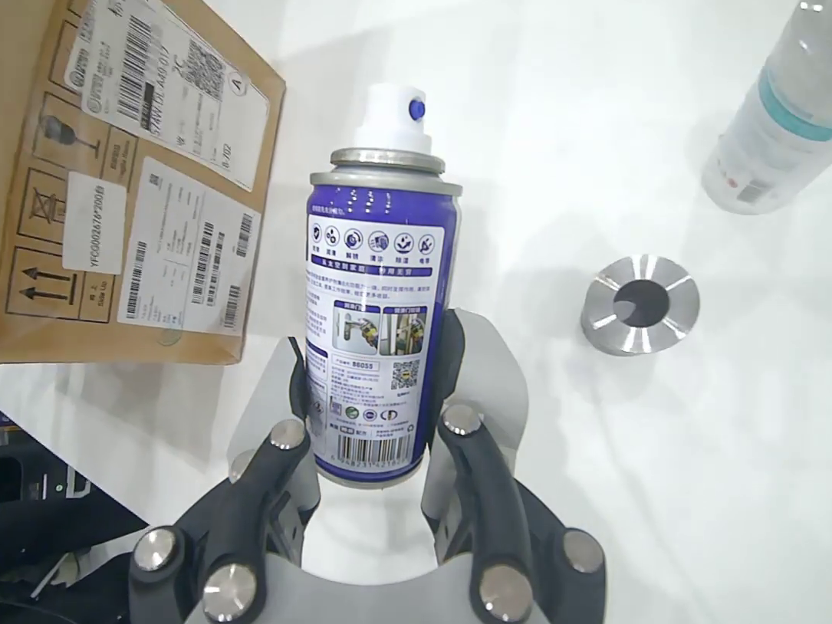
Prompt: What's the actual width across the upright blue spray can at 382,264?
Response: Close to 3.8 centimeters.

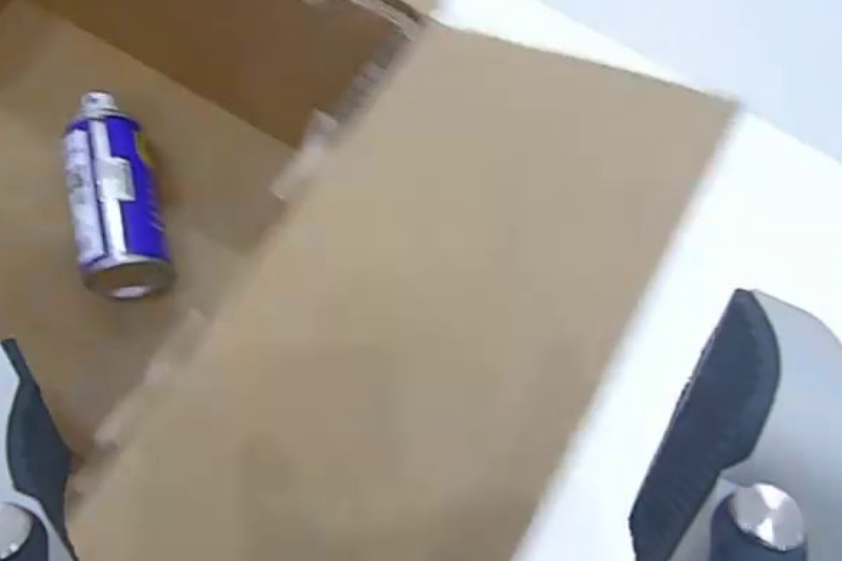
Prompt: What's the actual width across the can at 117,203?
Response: Close to 4.4 centimeters.

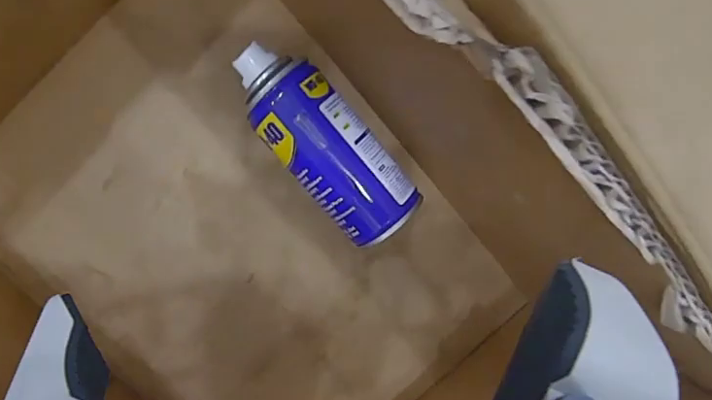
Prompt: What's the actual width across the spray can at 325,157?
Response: Close to 4.5 centimeters.

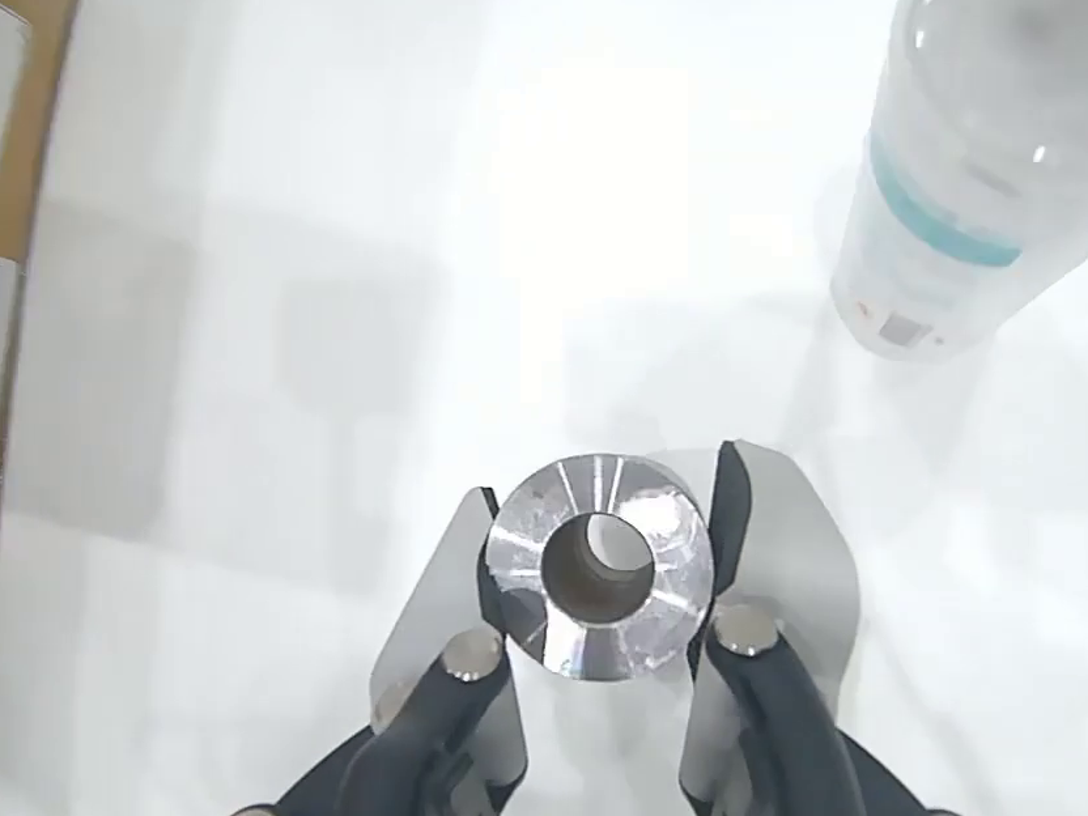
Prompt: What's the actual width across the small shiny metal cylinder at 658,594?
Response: Close to 3.5 centimeters.

